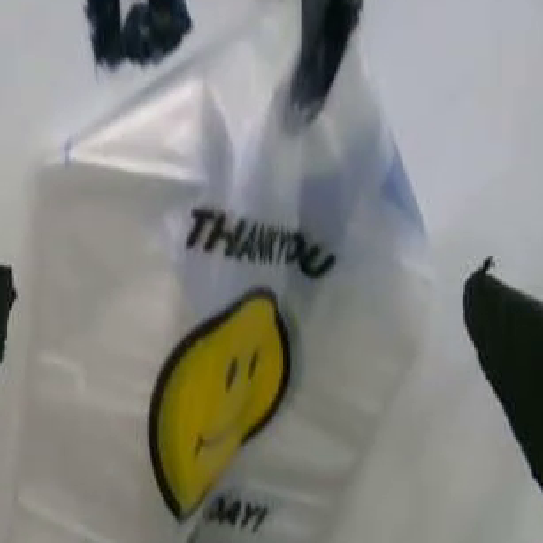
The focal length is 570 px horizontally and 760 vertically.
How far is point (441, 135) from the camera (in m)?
0.421
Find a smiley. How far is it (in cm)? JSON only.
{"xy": [223, 377], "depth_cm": 33.3}
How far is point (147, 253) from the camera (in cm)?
32.7
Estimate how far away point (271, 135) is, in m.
0.330
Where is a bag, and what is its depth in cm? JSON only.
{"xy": [223, 289], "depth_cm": 31.8}
